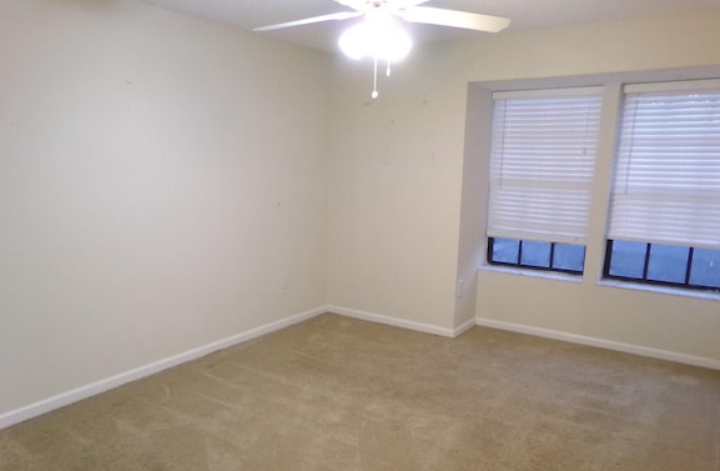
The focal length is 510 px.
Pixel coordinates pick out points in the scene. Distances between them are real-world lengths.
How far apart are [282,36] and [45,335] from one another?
98.2 inches

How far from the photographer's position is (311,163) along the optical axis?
4.27 metres

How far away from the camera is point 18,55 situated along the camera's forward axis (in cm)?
240

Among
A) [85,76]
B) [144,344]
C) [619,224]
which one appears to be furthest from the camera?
[619,224]

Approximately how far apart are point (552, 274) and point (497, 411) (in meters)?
1.66

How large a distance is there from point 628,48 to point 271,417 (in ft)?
10.0

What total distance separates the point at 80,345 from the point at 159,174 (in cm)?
109

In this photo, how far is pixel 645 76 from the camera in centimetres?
338

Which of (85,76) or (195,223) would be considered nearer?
(85,76)

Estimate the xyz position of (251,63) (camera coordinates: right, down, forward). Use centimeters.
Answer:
(-77, -123, 358)

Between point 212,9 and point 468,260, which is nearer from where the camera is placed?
point 212,9

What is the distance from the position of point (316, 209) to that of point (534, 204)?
5.92ft

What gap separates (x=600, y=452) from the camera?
247 cm

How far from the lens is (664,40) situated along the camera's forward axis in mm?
3097

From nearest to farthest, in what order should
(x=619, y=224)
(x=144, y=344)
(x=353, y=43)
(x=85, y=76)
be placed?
(x=353, y=43) < (x=85, y=76) < (x=144, y=344) < (x=619, y=224)

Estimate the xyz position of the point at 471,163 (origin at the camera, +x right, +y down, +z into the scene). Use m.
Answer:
(0.85, -0.56, 3.93)

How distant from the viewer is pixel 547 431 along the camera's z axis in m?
2.65

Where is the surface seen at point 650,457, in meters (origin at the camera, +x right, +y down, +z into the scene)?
(1.38, 1.05, 2.45)

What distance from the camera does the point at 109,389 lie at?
295 cm

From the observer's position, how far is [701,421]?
280 centimetres

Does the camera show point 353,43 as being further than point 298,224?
No

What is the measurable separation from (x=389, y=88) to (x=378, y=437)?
2654 millimetres

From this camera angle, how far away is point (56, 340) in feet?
8.89
